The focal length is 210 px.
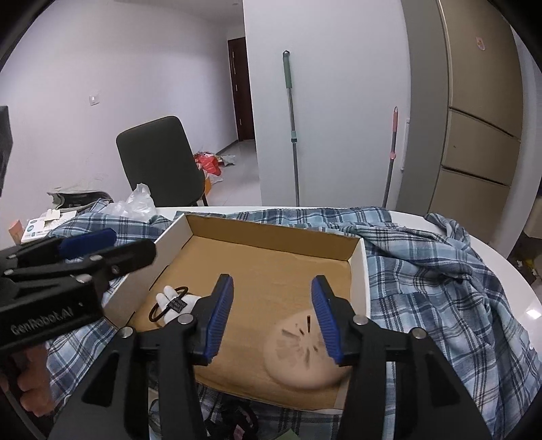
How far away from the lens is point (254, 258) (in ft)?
0.85

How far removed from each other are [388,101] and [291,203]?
37.02 inches

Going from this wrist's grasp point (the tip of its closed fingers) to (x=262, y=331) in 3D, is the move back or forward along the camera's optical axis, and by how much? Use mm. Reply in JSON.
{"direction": "forward", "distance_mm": 52}

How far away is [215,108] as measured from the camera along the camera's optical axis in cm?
292.9

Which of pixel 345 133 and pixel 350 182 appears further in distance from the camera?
pixel 350 182

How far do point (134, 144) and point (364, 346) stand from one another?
1063mm

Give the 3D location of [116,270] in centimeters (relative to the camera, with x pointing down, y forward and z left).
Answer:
(2.5, 9.2, 8.7)

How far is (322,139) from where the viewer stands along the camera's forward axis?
1131 millimetres

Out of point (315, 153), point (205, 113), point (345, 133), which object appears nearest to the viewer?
point (345, 133)

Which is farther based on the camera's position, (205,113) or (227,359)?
(205,113)

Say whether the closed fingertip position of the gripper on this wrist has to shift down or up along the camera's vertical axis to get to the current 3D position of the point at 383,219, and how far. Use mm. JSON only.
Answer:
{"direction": "up", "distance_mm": 48}

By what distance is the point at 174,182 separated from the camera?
0.98m

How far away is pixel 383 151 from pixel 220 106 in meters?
2.97

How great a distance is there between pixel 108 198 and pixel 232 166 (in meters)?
2.48

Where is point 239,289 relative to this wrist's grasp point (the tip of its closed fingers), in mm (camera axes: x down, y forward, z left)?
(35, 94, 36)

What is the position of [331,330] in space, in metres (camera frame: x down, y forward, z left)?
(0.045, 0.079, -0.027)

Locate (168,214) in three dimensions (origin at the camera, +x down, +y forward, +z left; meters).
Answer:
(-0.023, 0.380, 0.202)

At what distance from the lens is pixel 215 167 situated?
7.757ft

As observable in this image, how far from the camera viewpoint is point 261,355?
16.1 centimetres

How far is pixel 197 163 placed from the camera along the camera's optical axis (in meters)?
2.19

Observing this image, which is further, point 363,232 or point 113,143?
point 113,143

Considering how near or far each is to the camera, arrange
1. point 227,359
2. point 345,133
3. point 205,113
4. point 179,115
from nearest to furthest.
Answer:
1. point 227,359
2. point 345,133
3. point 179,115
4. point 205,113

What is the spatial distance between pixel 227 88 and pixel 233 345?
403.9cm

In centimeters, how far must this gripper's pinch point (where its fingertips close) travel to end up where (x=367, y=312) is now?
8.7

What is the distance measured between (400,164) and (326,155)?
1.601ft

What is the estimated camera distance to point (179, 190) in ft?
3.38

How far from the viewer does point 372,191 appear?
1227 mm
